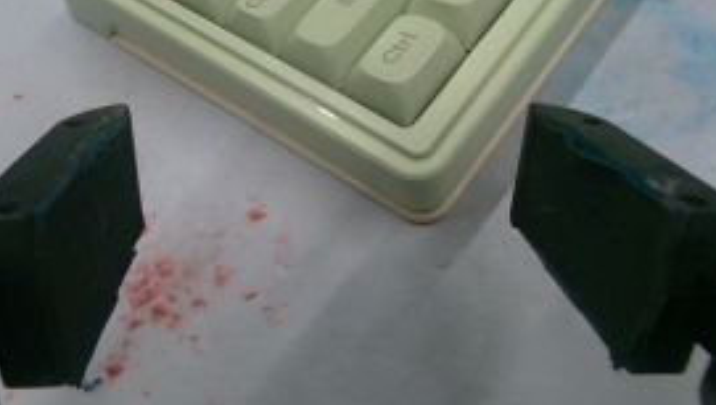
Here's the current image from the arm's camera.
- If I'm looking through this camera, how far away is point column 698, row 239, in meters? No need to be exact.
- 0.08 m or so.
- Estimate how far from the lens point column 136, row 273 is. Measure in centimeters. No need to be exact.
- Roughly 14 cm from the viewpoint.
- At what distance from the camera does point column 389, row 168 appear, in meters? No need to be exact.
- Maybe 0.12 m.
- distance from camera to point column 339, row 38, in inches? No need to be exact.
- Roughly 5 in.
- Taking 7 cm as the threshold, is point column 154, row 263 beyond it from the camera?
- Yep
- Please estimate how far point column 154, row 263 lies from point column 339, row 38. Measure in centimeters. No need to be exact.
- It's about 7 cm.
